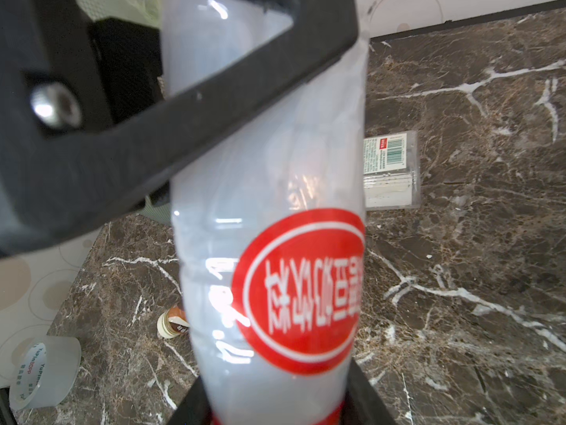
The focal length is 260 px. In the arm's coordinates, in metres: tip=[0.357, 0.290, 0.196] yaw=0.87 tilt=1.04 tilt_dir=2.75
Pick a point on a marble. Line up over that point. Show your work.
Marble: at (508, 340)
Going straight down, the gripper lands at: (281, 370)
Gap right in the picture ≈ 0.103 m
Gap up in the picture ≈ 0.022 m
Picture right, in the arm's axes = (cos(yaw), sin(yaw)) = (cos(0.87), sin(0.87)) = (0.645, 0.764)
Picture up, in the arm's axes = (-sin(yaw), cos(yaw)) = (-0.764, 0.645)
Move = gap right × picture right + gap up × picture up = 0.103 × (0.645, 0.764) + 0.022 × (-0.764, 0.645) = (0.050, 0.093) m
Goal = tip + move = (0.357, 0.290) + (0.050, 0.093) = (0.407, 0.383) m
Distance to move = √(0.050² + 0.093²) = 0.106 m
Already lined up (within 0.02 m)? 0.106 ≥ 0.02, so no
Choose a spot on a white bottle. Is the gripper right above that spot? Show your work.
White bottle: at (270, 210)
Going straight down, the gripper lands at: (281, 370)
Gap right in the picture ≈ 0.025 m, after correcting for the viewing angle (in raw pixels, the point is left of the landing spot)
Gap up in the picture ≈ 0.028 m
Picture right, in the arm's axes = (cos(yaw), sin(yaw)) = (cos(0.87), sin(0.87)) = (0.645, 0.764)
Picture up, in the arm's axes = (-sin(yaw), cos(yaw)) = (-0.764, 0.645)
Move = gap right × picture right + gap up × picture up = 0.025 × (0.645, 0.764) + 0.028 × (-0.764, 0.645) = (-0.005, 0.037) m
Goal = tip + move = (0.357, 0.290) + (-0.005, 0.037) = (0.352, 0.327) m
Distance to move = √((-0.005)² + 0.037²) = 0.037 m
Lined up (within 0.02 m)? 0.037 ≥ 0.02, so no
